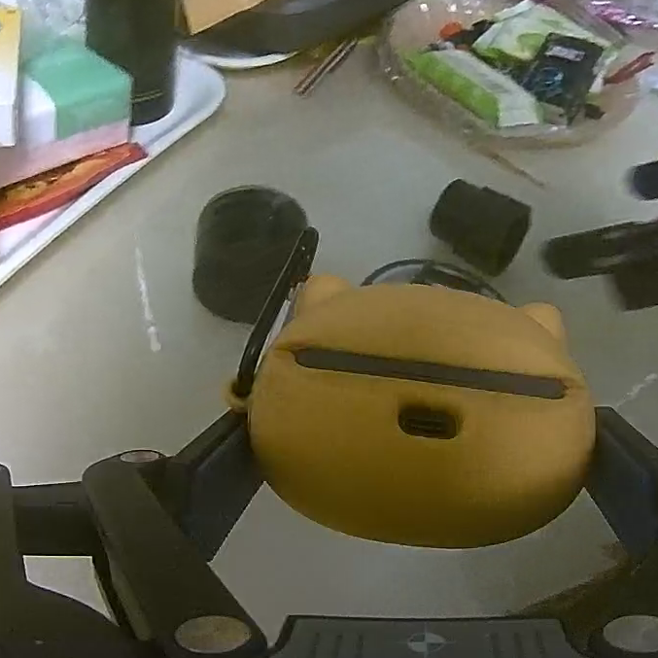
**Question:** If this photo were mirrored side-to-side, on which side of centre would the black hexagonal cap at (x=480, y=226) be: left or right?
**Answer:** Left

**Question:** Which side of the black hexagonal cap at (x=480, y=226) would I tap, right or left as seen in the image, to move it farther from the black round cylinder at (x=249, y=244)?
**Answer:** Left

